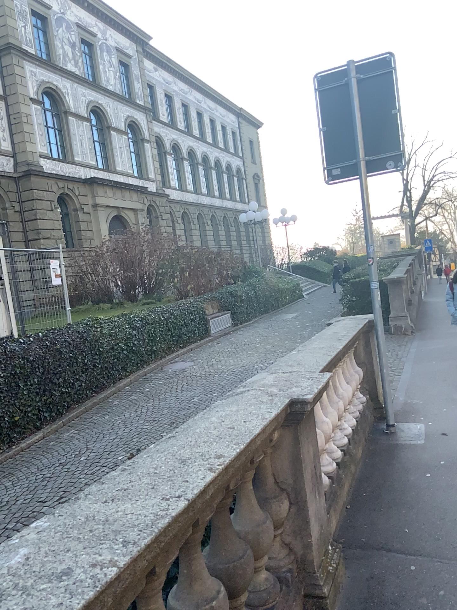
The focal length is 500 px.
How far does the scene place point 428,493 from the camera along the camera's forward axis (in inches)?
135

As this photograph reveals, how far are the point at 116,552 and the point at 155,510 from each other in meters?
0.17

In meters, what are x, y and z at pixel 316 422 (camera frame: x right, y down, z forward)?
(0.47, 0.66, 2.69)

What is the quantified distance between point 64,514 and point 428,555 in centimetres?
232

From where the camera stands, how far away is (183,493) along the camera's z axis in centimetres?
126

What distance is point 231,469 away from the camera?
167cm

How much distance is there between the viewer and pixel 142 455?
153 cm

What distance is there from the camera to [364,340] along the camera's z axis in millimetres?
4777

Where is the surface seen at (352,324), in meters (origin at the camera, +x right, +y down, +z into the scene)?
(1.05, 0.22, 4.23)

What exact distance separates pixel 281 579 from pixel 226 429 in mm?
904

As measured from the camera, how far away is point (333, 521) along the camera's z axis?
2969 mm

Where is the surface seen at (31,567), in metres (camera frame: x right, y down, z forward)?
(-0.37, 0.51, 0.96)

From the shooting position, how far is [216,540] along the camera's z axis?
177 cm

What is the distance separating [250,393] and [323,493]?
44.9 inches

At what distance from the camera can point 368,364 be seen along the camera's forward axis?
4891 mm

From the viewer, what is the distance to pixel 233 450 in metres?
1.56
